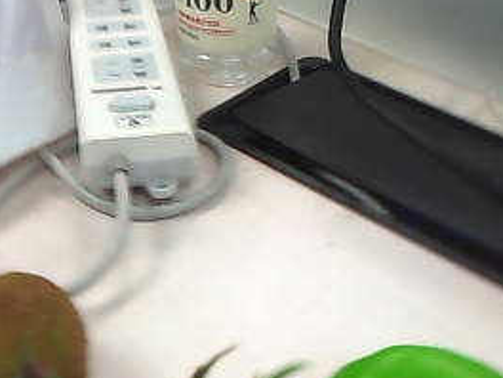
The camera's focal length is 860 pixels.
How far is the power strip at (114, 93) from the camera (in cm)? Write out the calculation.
Physical size ~ 5.4 cm
Edges: (76, 97), (178, 88)
Apparent size = sqrt((178 - 76)**2 + (97 - 88)**2) = 102 px
Depth = focal length * physical size / apparent size = 860 * 5.4 / 102 = 45.5 cm
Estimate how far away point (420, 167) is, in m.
0.471
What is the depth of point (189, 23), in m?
0.523
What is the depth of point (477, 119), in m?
0.518
